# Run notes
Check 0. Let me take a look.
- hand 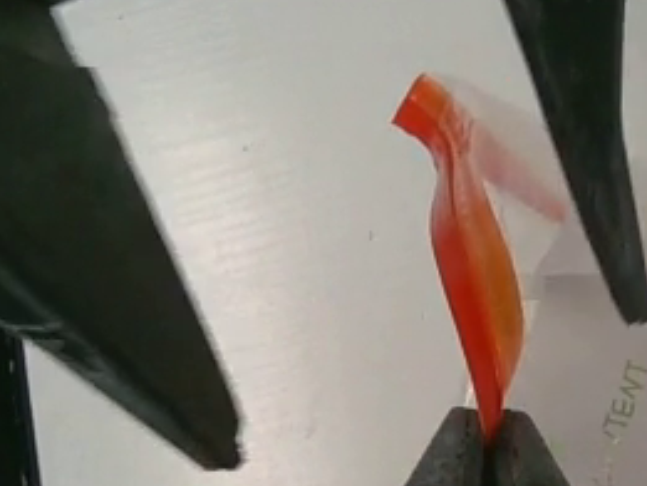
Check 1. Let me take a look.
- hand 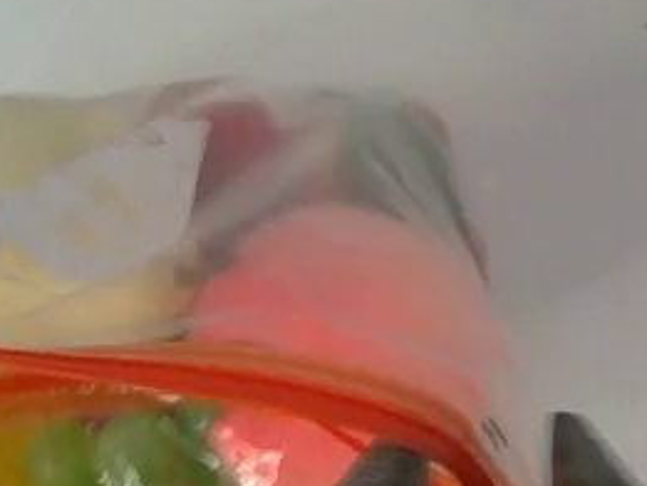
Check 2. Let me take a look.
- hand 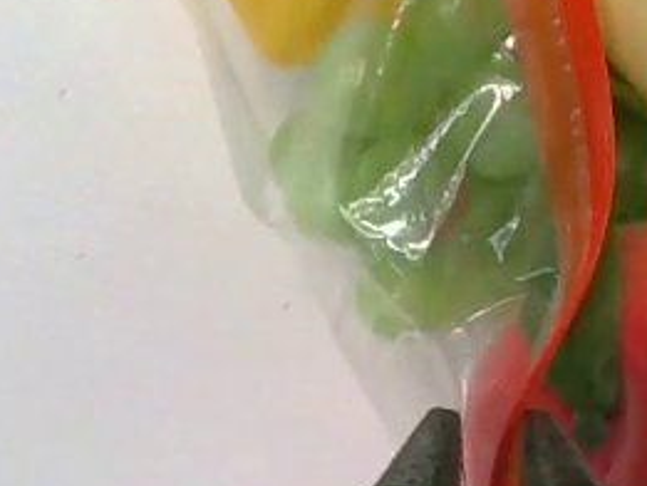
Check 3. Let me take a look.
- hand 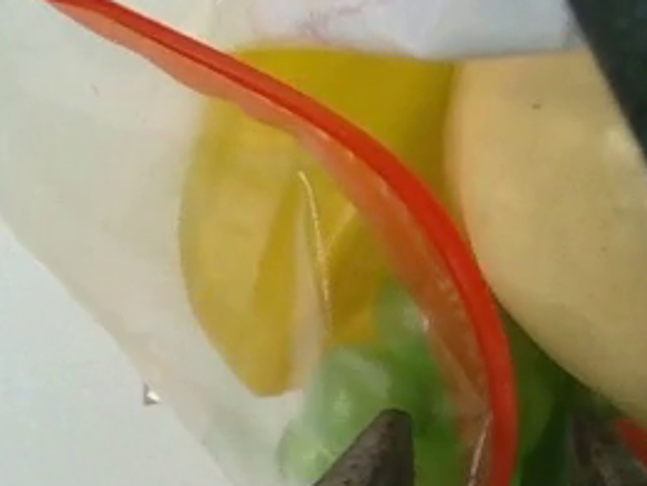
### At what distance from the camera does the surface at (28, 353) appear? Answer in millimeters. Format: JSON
{"result_mm": 214}

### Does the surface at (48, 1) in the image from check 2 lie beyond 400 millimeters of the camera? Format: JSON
{"result": false}

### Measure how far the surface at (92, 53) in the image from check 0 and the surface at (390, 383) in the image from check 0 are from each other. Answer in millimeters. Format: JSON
{"result_mm": 178}

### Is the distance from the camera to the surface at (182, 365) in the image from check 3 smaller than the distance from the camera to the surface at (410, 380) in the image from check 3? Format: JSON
{"result": false}

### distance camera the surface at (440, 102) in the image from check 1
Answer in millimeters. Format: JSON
{"result_mm": 455}

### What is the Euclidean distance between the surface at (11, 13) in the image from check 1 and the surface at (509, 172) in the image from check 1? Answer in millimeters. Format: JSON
{"result_mm": 231}

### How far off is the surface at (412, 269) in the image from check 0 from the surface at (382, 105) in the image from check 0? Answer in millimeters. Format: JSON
{"result_mm": 62}

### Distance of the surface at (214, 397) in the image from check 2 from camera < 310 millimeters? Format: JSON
{"result": true}

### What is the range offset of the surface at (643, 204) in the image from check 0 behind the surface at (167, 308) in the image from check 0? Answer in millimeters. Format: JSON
{"result_mm": 166}

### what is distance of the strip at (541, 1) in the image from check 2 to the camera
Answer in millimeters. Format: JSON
{"result_mm": 145}

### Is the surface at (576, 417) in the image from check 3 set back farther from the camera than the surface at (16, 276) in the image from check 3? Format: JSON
{"result": false}

